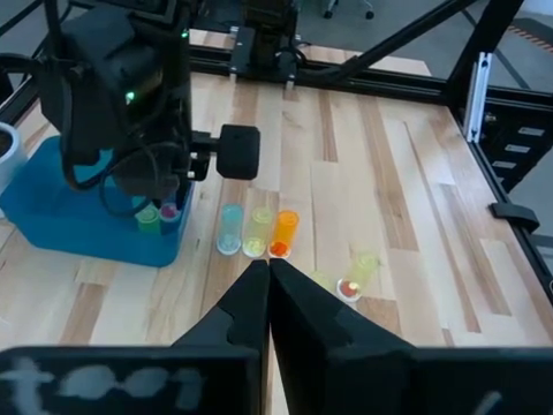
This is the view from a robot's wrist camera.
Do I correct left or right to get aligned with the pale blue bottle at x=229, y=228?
Pretty sure it's left.
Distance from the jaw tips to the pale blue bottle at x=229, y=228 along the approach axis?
27.4 cm from the fingertips.
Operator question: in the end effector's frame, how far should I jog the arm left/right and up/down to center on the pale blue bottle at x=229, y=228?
The gripper should go 1.9 cm to the left and 10.0 cm down.
